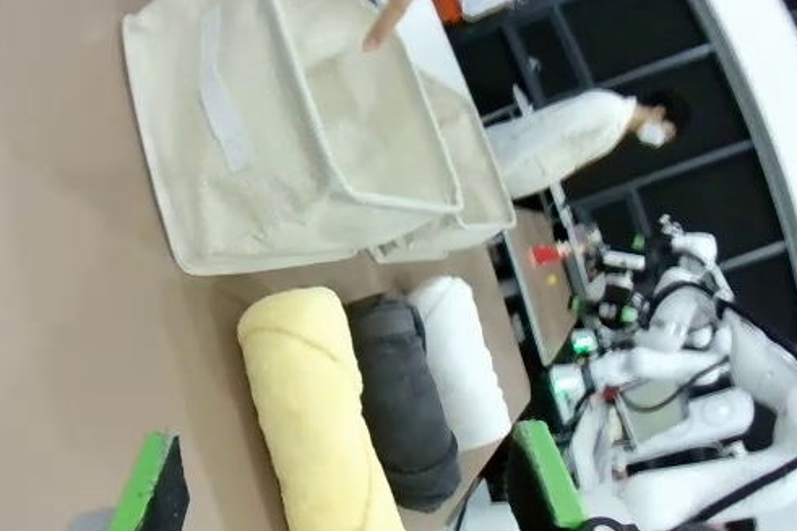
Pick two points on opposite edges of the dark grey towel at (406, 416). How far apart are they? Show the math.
Real span ≈ 20.3 cm
Endpoints: (372, 298), (433, 509)
Span in pixels = √((433 - 372)² + (509 - 298)²) = 220 px
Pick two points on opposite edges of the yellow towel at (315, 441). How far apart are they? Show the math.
Real span ≈ 7.0 cm
Endpoints: (270, 454), (365, 427)
Span in pixels = √((365 - 270)² + (454 - 427)²) = 99 px
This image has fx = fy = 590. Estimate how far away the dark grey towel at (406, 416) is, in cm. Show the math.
Distance from the camera = focal length × real span / span in pixels = 590 × 20.3 / 220 = 54.4 cm
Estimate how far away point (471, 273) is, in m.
1.024
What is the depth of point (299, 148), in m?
0.350
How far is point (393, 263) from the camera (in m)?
0.731
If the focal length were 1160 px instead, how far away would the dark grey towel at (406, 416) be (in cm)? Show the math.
Distance from the camera = focal length × real span / span in pixels = 1160 × 20.3 / 220 = 107.0 cm
